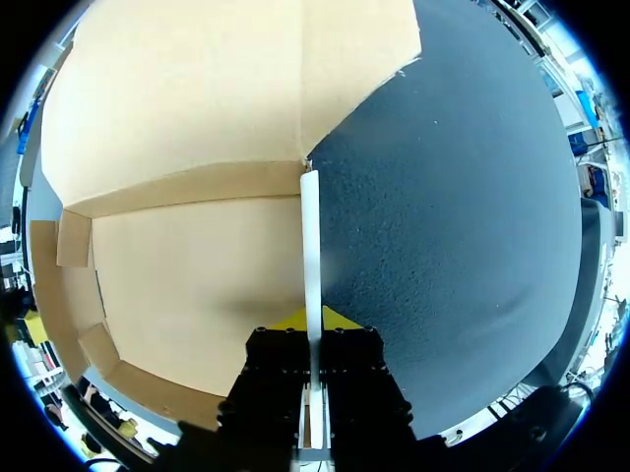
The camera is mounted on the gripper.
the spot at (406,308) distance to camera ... 4.2 inches
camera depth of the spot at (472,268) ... 4.2 inches
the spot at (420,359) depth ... 4.3 inches
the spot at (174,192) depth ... 3.9 inches
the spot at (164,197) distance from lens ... 3.9 inches
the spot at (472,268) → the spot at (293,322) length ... 4.5 inches
